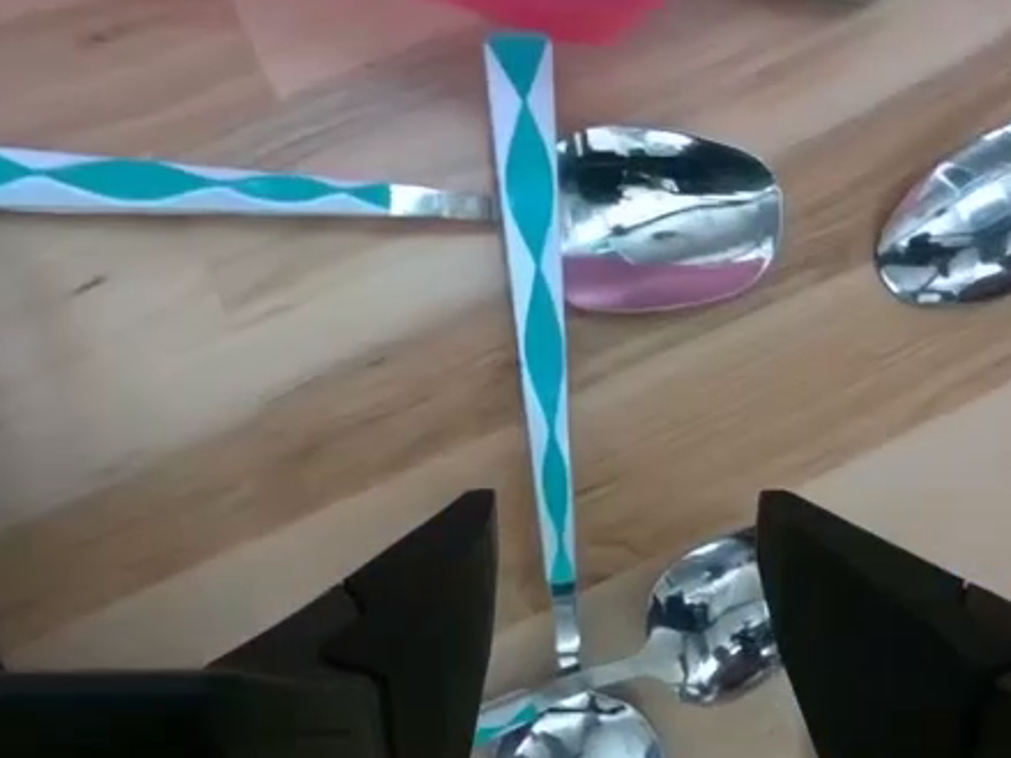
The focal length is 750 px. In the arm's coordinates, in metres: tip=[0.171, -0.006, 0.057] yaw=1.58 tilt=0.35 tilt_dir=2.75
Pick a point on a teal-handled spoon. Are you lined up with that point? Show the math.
Teal-handled spoon: at (535, 319)
Spot straight below the gripper: (570, 473)
Error right in the image ~ -0.008 m
Error up in the image ~ 0.034 m
Image right, in the arm's axes = (cos(yaw), sin(yaw)) = (cos(1.58), sin(1.58)) = (-0.009, 1.000)
Image up, in the arm's axes = (-sin(yaw), cos(yaw)) = (-1.000, -0.009)
Move = error right * image right + error up * image up = -0.008 * (-0.009, 1.000) + 0.034 * (-1.000, -0.009) = (-0.034, -0.008) m
New position = tip + move = (0.171, -0.006) + (-0.034, -0.008) = (0.137, -0.014) m
Distance to move = sqrt((-0.034)**2 + (-0.008)**2) = 0.035 m
Lined up (within 0.02 m)? 0.035 >= 0.02, so no
